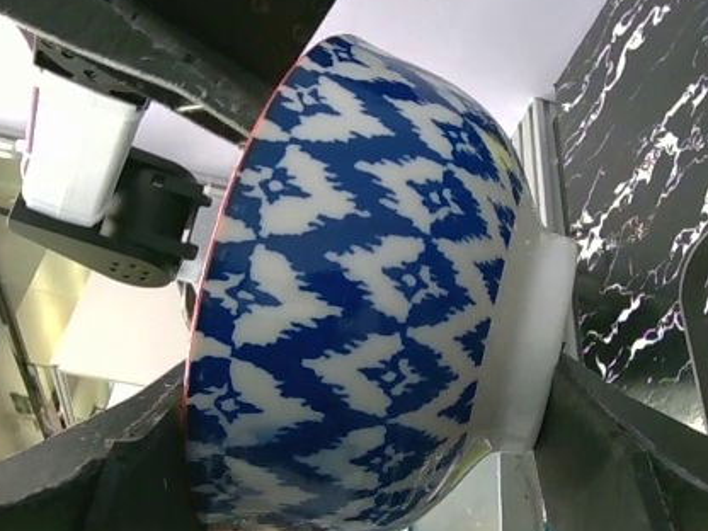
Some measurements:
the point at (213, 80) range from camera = 15.8 cm.
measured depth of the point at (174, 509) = 10.1 cm.
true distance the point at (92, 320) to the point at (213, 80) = 267.9 cm.
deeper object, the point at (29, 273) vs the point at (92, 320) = The point at (29, 273).
